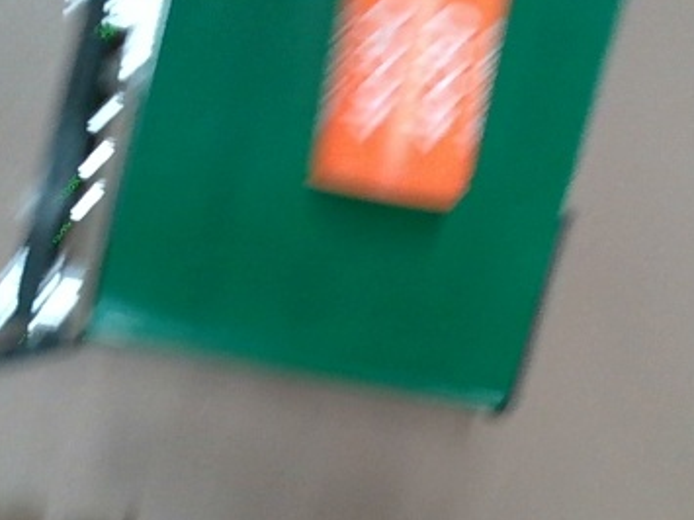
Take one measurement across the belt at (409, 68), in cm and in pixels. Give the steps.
True size ≈ 14.3 cm
Opposite edges: (168, 11), (588, 110)
Size in the image = √((588 − 168)² + (110 − 11)²) = 432 px
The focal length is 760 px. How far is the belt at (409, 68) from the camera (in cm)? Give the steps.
Distance = focal length × true size / size in the image = 760 × 14.3 / 432 = 25.2 cm
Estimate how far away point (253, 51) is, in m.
0.239
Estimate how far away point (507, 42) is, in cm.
25.2
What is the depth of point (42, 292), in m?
0.244
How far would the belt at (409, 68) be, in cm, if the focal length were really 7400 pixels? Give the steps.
Distance = focal length × true size / size in the image = 7400 × 14.3 / 432 = 245.0 cm
